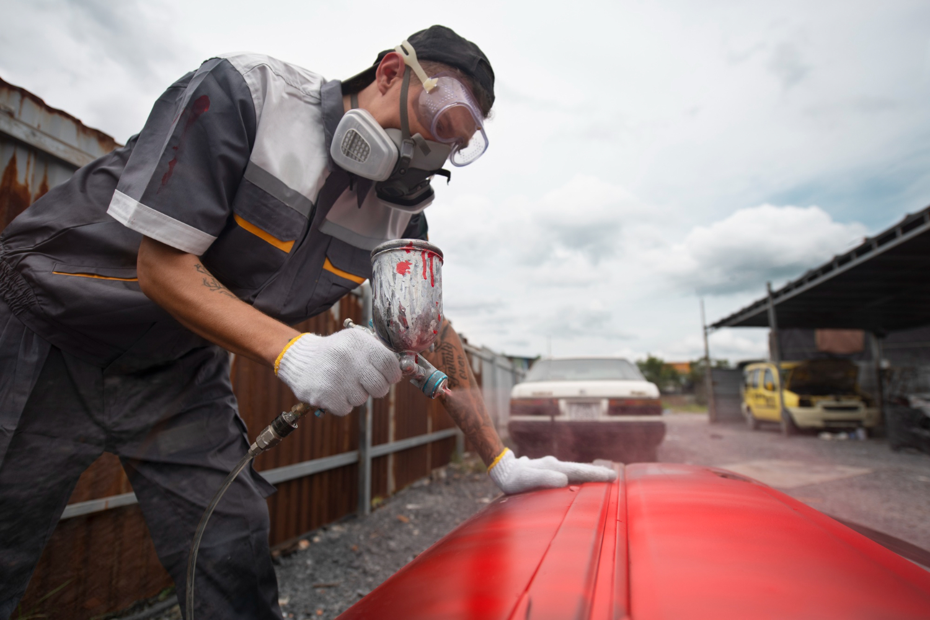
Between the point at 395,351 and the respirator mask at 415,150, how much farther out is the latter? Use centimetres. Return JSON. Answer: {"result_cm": 27.6}
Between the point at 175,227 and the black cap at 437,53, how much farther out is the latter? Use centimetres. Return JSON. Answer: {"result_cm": 21.6}
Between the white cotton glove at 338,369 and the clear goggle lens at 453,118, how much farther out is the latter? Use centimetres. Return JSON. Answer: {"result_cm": 25.9}
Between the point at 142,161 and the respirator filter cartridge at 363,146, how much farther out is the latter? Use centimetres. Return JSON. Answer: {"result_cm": 15.2}
